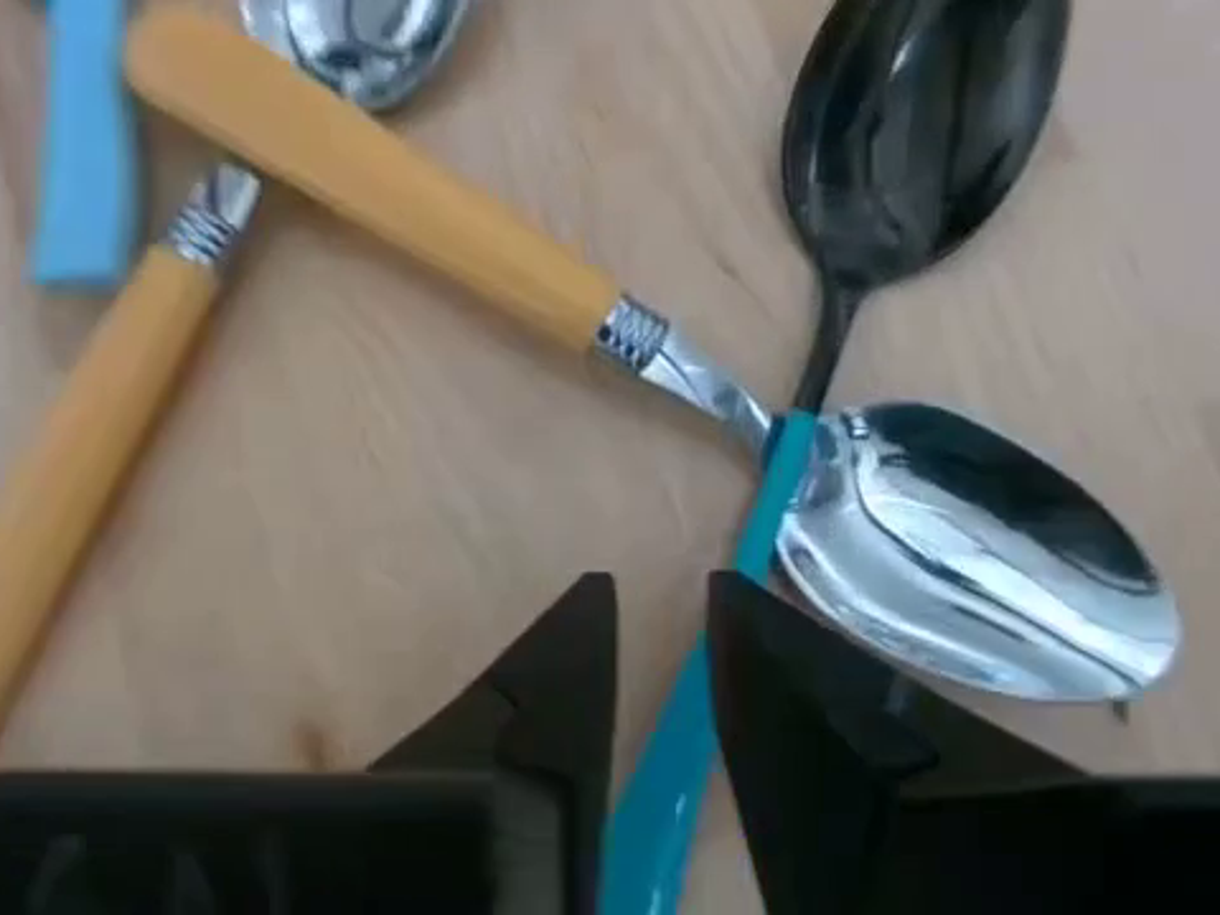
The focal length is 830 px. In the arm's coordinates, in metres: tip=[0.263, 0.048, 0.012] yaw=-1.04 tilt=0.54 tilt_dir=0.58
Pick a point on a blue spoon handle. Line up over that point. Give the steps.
Blue spoon handle: at (657, 753)
Spot straight below the gripper: (650, 602)
Offset right in the image ~ 0.001 m
Offset up in the image ~ -0.022 m
Image right, in the arm's axes = (cos(yaw), sin(yaw)) = (cos(-1.04), sin(-1.04)) = (0.506, -0.862)
Image up, in the arm's axes = (-sin(yaw), cos(yaw)) = (0.862, 0.506)
Move = offset right * image right + offset up * image up = 0.001 * (0.506, -0.862) + (-0.022) * (0.862, 0.506) = (-0.018, -0.012) m
Goal = tip + move = (0.263, 0.048) + (-0.018, -0.012) = (0.245, 0.036) m
Distance to move = sqrt((-0.018)**2 + (-0.012)**2) = 0.022 m
Lined up before moving (within 0.02 m)? 0.022 >= 0.02, so no
